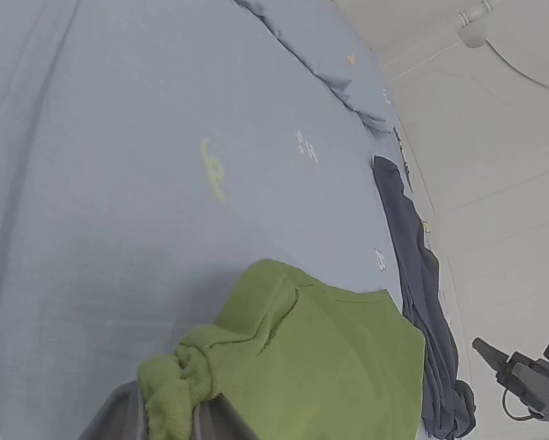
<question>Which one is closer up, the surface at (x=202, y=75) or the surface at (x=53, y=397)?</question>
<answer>The surface at (x=53, y=397) is closest.</answer>
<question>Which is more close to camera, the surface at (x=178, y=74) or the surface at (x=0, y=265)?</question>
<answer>The closer one is the surface at (x=0, y=265).</answer>
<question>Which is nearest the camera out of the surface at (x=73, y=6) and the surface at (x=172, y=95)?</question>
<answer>The surface at (x=73, y=6), by the look of it.</answer>
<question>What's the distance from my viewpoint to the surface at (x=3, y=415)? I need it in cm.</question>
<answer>Estimated at 8.7 cm.</answer>
